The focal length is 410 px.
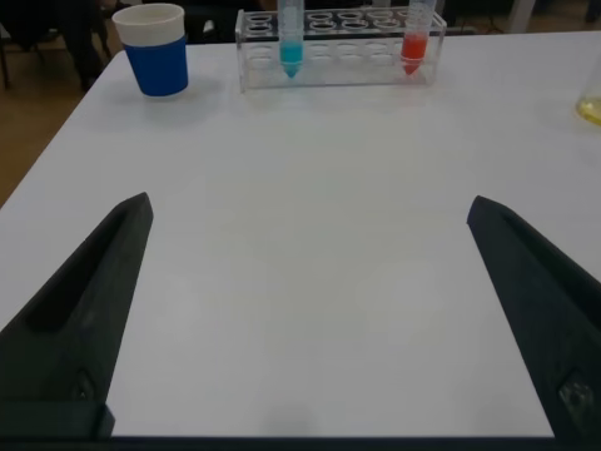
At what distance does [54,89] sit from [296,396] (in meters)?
2.49

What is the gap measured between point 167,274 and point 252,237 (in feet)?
0.23

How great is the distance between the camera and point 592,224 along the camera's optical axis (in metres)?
0.33

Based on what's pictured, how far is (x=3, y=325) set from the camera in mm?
252

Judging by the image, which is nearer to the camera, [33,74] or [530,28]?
[33,74]

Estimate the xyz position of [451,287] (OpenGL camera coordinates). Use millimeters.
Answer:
(102, -42, -279)

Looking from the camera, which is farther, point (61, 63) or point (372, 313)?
point (61, 63)

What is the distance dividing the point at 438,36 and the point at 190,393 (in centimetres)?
47.9

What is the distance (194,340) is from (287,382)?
0.208ft

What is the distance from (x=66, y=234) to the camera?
0.31m

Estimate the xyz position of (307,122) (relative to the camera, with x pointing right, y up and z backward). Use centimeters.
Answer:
(0.7, 11.2, -44.0)

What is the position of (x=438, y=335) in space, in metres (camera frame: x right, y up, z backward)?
(0.085, -0.067, -0.253)

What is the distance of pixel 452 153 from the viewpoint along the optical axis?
0.40 metres

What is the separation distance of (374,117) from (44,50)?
9.611ft

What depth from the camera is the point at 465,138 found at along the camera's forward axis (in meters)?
0.42

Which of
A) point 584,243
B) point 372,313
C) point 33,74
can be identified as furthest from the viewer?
point 33,74

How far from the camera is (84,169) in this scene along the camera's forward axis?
1.231ft

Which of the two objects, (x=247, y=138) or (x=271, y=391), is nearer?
(x=271, y=391)

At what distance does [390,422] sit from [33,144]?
79.30 inches

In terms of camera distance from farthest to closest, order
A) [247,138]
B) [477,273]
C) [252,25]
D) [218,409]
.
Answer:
[252,25], [247,138], [477,273], [218,409]

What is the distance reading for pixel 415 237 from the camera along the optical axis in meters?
0.31

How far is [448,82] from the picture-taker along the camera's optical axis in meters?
0.51

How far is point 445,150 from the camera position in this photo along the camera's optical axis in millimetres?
401
